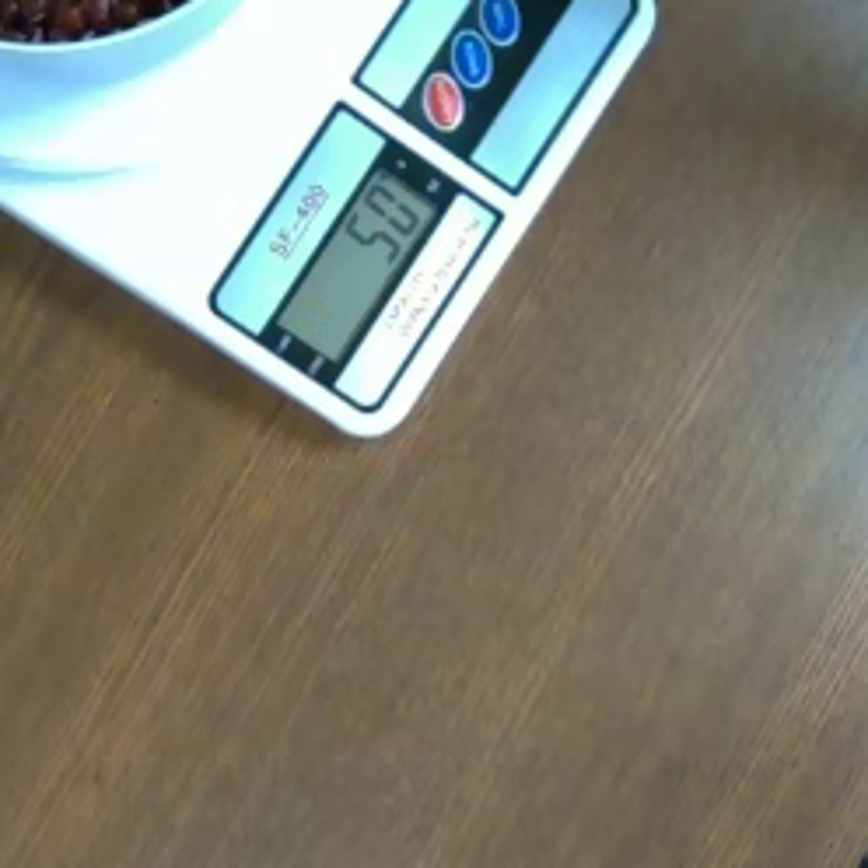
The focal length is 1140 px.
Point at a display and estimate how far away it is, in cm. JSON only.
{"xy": [372, 246], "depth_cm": 31.2}
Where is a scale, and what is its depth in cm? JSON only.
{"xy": [295, 176], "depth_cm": 31.0}
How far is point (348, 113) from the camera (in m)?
0.311
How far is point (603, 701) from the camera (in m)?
0.324
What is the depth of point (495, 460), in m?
0.328
